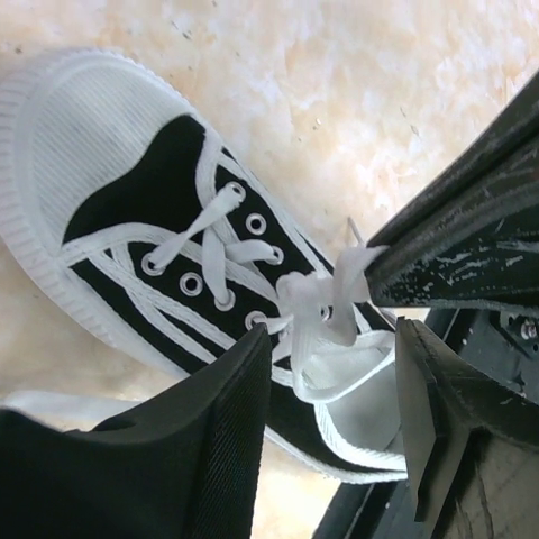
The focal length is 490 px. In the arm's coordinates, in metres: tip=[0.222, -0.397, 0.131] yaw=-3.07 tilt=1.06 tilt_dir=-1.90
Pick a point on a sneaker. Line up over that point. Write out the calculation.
Sneaker: at (151, 236)
Where the gripper would land: (337, 332)
Error right in the picture: about -0.041 m
Error up in the picture: about 0.034 m
Picture right, in the arm's axes = (cos(yaw), sin(yaw)) = (cos(-3.07), sin(-3.07)) = (-0.997, -0.072)
Picture up, in the arm's axes = (-sin(yaw), cos(yaw)) = (0.072, -0.997)
Move = error right * picture right + error up * picture up = -0.041 * (-0.997, -0.072) + 0.034 * (0.072, -0.997) = (0.043, -0.031) m
New position = tip + move = (0.222, -0.397) + (0.043, -0.031) = (0.265, -0.428) m
Distance to move = sqrt(0.043^2 + (-0.031)^2) = 0.053 m
Already lined up (within 0.02 m)? 0.053 >= 0.02, so no
